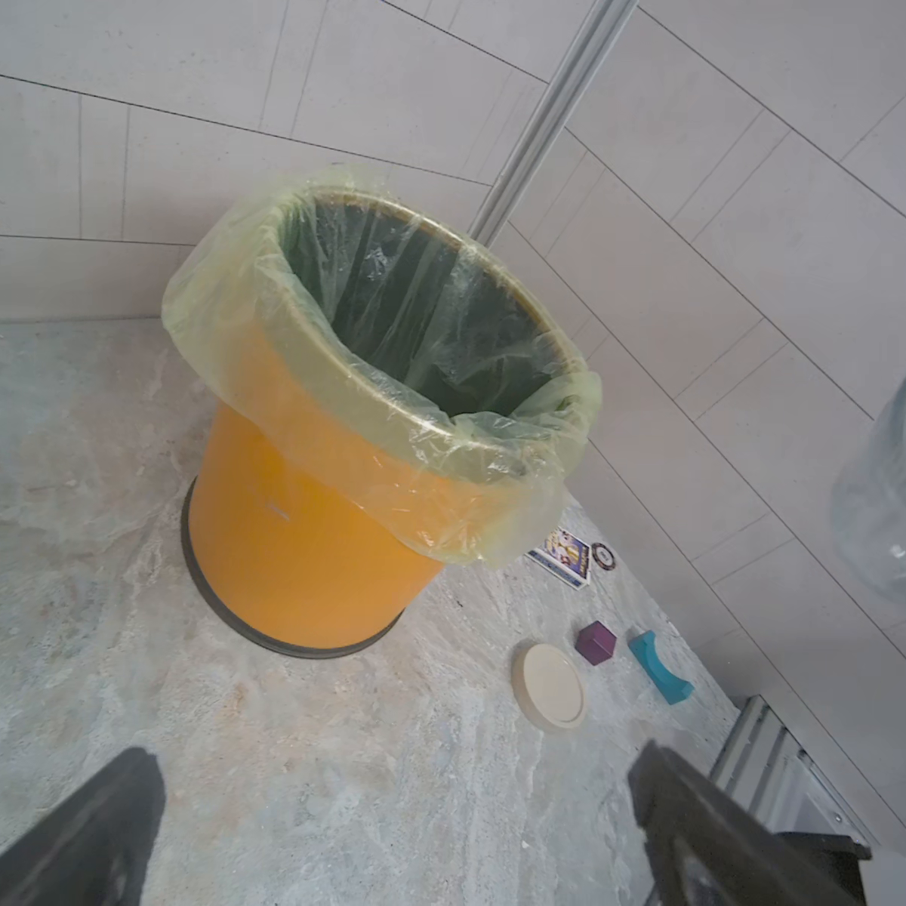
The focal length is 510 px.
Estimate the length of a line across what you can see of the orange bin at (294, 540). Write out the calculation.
Physical size ≈ 23.2 cm
Edges: (232, 211), (446, 562)
Apparent size = sqrt((446 - 232)^2 + (562 - 211)^2) = 411 px
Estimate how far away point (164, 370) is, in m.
0.525
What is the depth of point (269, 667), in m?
0.403
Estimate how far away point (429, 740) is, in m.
0.430
